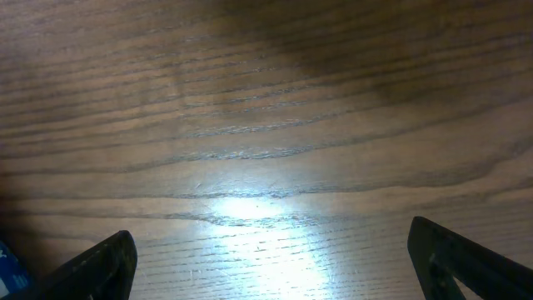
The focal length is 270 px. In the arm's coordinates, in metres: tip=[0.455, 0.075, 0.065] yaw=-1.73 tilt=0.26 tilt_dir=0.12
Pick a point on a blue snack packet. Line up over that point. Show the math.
Blue snack packet: at (15, 279)
Spot straight below the gripper: (273, 184)
Gap right in the picture ≈ -0.179 m
Gap up in the picture ≈ -0.072 m
Picture right, in the arm's axes = (cos(yaw), sin(yaw)) = (cos(-1.73), sin(-1.73)) = (-0.159, -0.987)
Picture up, in the arm's axes = (-sin(yaw), cos(yaw)) = (0.987, -0.159)
Move = gap right · picture right + gap up · picture up = -0.179 · (-0.159, -0.987) + (-0.072) · (0.987, -0.159) = (-0.043, 0.188) m
Goal = tip + move = (0.455, 0.075) + (-0.043, 0.188) = (0.412, 0.263) m
Distance to move = √((-0.043)² + 0.188²) = 0.193 m
Lined up to begin with (within 0.02 m)? 0.193 ≥ 0.02, so no
